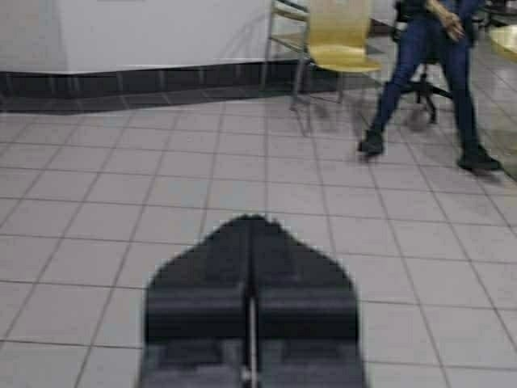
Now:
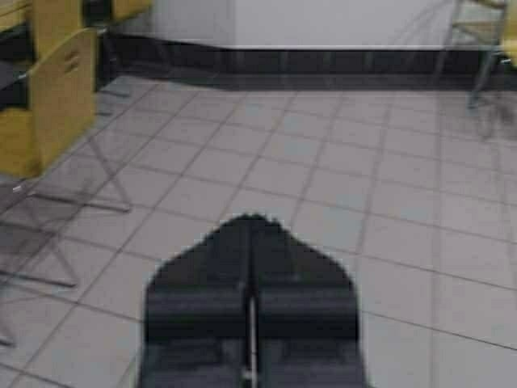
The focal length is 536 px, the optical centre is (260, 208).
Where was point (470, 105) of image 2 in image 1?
[291, 107]
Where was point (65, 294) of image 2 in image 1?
out of view
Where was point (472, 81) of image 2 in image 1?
[291, 87]
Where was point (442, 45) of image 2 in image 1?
[263, 58]
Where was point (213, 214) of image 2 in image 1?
[58, 229]
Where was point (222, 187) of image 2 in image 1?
[66, 203]
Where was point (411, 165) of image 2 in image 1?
[243, 163]
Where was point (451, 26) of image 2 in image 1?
[268, 38]
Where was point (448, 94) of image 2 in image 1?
[273, 100]
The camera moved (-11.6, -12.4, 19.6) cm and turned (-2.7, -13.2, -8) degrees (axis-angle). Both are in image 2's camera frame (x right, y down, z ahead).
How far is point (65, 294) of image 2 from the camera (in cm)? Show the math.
Match in image 1: out of view, so can't triangulate
Estimated depth ≈ 179.4 cm
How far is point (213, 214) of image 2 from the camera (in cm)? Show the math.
Match in image 1: (58, 229)
Lens distortion: small
With the camera's turn undone = (58, 229) rotated by (2.7, 13.2, 8) degrees = (190, 185)
Parallax in y = 185 - 214 = -29 px
Pixels from centre = 185 - 208 = -23 px
Depth = (focal length × move down - pixels from centre × move ahead) / parallax = (536 × (-12.4) - (-23) × 19.6) / (-29) = (-6646.4 - (-450.8)) / (-29) = -6195.6 / (-29) = 213.6 cm
